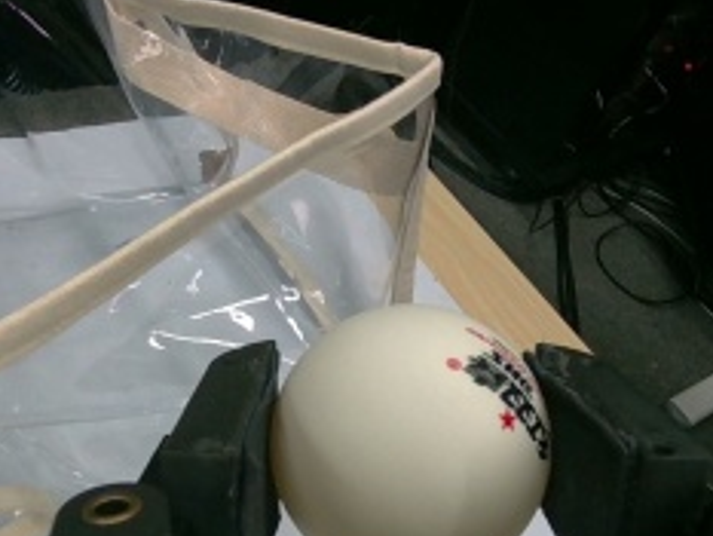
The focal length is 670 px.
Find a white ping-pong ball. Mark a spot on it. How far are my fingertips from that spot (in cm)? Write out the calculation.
Where the fingertips would meet: pixel (403, 396), depth ≈ 11.2 cm
White ping-pong ball: pixel (408, 421), depth ≈ 8.0 cm
Ahead = object depth - fingertip depth = 8.0 - 11.2 = -3.2 cm
Right of the fingertips ≈ -0.2 cm
Down from the fingertips ≈ 0.1 cm
Total distance = √(ahead² + right² + down²) = √((-3.2)² + (-0.2)² + 0.1²) = 3.2 cm
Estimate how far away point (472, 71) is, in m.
1.460
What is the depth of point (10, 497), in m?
0.223
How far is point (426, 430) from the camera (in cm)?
8.0
